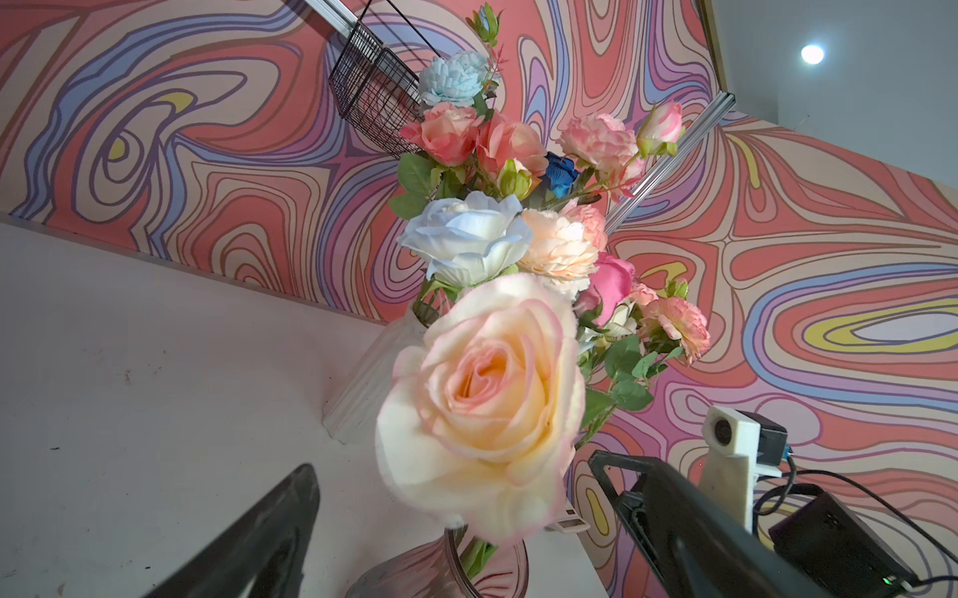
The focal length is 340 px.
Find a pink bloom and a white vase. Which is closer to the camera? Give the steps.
Pink bloom: pixel (447, 133), depth ≈ 33.4 cm
White vase: pixel (351, 412), depth ≈ 50.6 cm
Compare the depths: 33.4 < 50.6
Answer: pink bloom
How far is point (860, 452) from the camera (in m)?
0.573
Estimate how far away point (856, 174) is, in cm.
66.7
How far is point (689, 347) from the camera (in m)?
0.382
